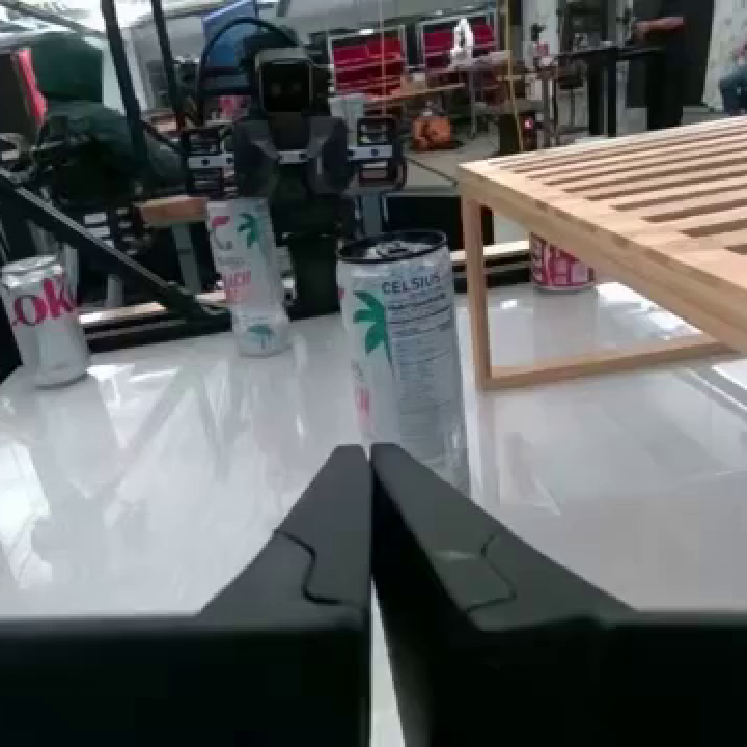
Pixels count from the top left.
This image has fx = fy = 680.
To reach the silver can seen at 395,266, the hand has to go right.
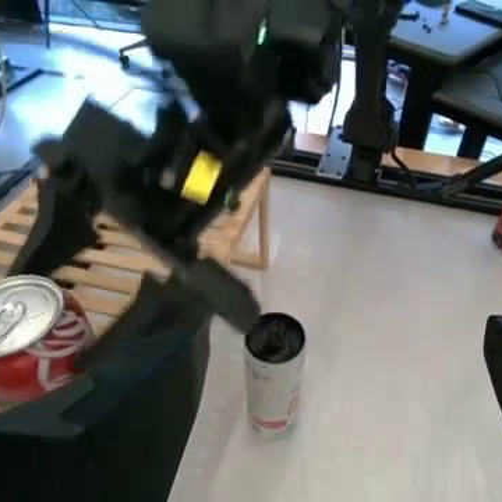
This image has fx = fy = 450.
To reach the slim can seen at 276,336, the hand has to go left.
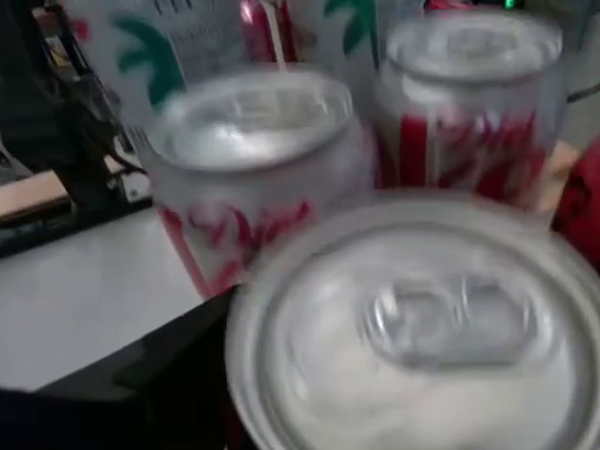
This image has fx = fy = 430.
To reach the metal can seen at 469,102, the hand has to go right.
